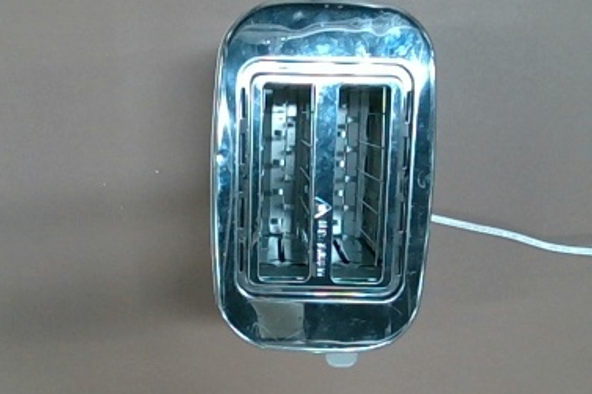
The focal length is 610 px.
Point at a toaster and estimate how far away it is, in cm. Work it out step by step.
Position in the image: (324, 195)
Opposite edges: (212, 175), (432, 175)
Span in the image = 432 - 212 = 220 px
Actual span ≈ 15.4 cm
Depth = focal length × actual span / span in the image = 610 × 15.4 / 220 = 42.7 cm
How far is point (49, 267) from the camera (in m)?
0.618
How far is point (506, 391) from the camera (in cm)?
63.3
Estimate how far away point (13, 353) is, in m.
0.632
